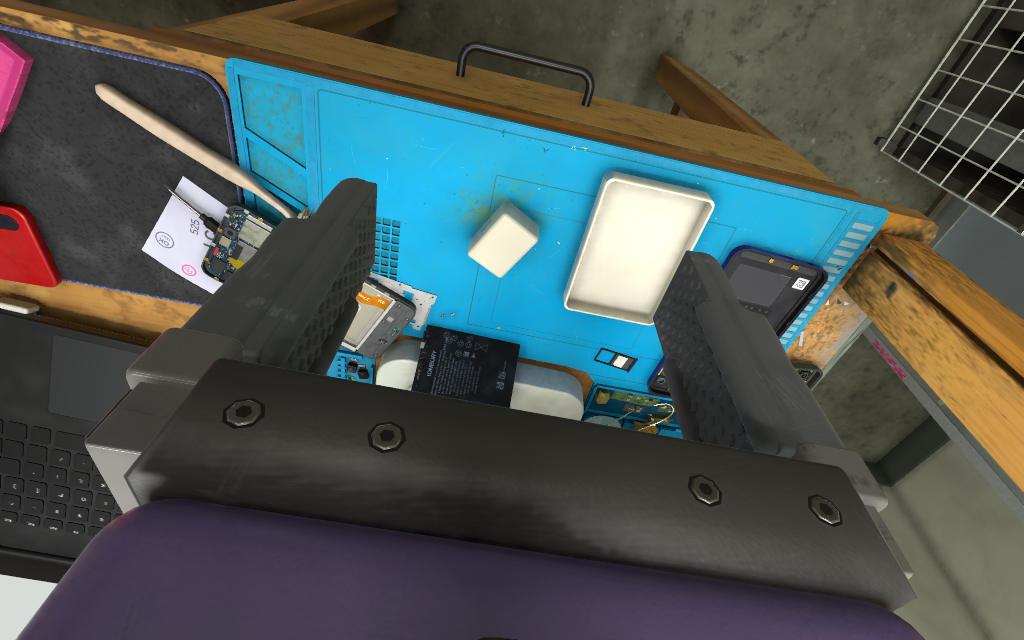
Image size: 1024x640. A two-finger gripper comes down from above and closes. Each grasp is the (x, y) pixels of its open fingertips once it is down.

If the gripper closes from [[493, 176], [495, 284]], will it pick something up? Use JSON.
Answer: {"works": true}

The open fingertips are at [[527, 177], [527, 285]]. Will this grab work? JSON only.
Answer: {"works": false, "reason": "slips"}

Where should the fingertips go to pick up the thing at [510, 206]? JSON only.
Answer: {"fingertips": [[474, 211], [531, 255]]}

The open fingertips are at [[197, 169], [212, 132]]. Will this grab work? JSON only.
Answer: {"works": true}

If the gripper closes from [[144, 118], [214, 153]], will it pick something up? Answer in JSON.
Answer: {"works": false, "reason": "too_narrow"}

